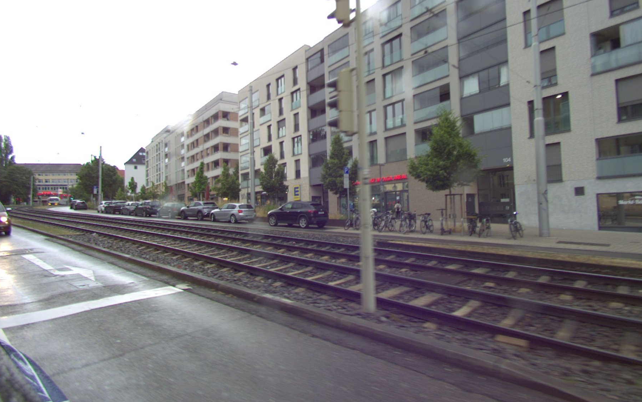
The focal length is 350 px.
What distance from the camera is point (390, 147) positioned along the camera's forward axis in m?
32.1

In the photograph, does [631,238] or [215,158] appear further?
[215,158]

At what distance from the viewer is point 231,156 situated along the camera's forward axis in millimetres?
65356

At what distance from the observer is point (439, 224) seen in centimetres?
1985

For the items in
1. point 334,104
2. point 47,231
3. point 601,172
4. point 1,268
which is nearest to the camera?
point 334,104

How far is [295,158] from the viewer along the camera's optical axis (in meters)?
44.2

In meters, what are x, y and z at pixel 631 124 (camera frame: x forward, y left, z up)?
(18.82, -16.26, 3.91)

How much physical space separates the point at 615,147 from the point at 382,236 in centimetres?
1803

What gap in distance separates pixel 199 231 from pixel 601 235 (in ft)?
53.9

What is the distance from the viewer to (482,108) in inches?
998

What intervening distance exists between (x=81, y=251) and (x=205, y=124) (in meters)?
63.9

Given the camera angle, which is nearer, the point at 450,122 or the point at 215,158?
the point at 450,122

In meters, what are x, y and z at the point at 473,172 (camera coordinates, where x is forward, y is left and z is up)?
(18.98, -8.12, 1.48)

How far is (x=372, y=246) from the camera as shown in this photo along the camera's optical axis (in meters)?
11.0

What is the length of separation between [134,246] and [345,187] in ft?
57.7

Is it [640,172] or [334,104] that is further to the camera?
[640,172]

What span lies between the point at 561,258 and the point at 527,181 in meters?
16.5

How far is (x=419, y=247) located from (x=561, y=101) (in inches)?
704

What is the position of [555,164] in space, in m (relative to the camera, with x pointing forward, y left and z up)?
(21.83, -14.23, 2.16)

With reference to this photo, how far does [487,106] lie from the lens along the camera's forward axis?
25014 millimetres

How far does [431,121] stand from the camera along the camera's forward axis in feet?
60.9

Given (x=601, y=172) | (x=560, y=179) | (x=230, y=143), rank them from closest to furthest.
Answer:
(x=601, y=172), (x=560, y=179), (x=230, y=143)

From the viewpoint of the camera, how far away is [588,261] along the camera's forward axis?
808 cm
